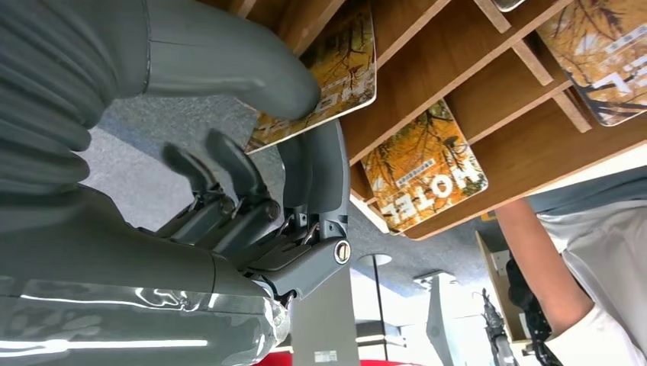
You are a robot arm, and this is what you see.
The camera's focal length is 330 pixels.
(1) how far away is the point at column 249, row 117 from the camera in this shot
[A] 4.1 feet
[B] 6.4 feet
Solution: [A] 4.1 feet
